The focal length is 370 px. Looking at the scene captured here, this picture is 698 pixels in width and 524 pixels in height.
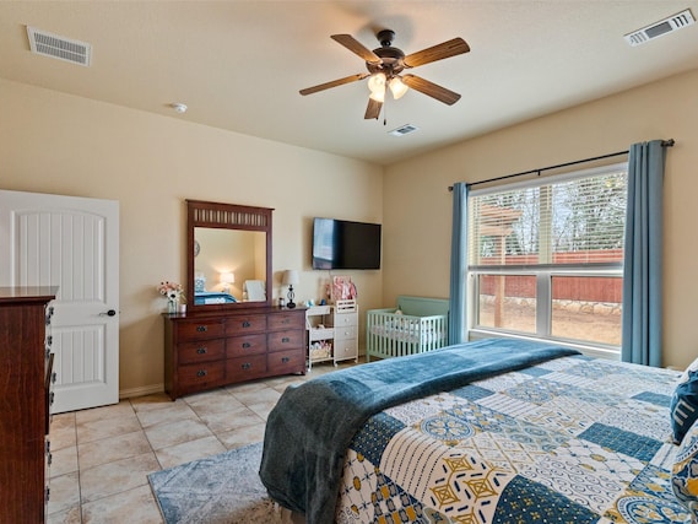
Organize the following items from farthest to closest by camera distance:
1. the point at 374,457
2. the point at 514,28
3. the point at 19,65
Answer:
1. the point at 19,65
2. the point at 514,28
3. the point at 374,457

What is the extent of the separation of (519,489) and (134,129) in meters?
4.25

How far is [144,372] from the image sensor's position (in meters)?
3.80

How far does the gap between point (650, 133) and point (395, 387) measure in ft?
10.3

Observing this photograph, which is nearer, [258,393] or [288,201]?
[258,393]

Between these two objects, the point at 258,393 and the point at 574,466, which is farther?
the point at 258,393

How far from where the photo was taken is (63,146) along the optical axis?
3.40 meters

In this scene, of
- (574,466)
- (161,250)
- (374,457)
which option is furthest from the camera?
(161,250)

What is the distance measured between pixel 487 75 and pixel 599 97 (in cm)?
122

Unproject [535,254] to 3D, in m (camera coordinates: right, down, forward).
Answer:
(1.96, -0.08, 3.92)

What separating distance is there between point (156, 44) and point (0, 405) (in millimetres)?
2416

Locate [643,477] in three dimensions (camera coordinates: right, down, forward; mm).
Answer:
(867, 637, 1102)

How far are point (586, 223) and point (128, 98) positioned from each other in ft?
14.7

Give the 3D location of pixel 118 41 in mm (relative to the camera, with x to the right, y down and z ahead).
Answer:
(-1609, -1538, 2563)

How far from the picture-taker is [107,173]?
11.8ft

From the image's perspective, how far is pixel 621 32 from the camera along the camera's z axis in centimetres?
245

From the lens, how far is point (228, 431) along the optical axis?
299 cm

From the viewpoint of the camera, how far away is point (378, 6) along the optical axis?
2.22 meters

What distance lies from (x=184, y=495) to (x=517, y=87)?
3875 mm

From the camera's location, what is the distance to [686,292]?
2.94 metres

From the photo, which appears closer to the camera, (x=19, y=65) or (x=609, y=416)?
(x=609, y=416)

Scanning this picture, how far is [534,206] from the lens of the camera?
13.0 ft

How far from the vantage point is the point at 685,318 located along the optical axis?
9.64 ft
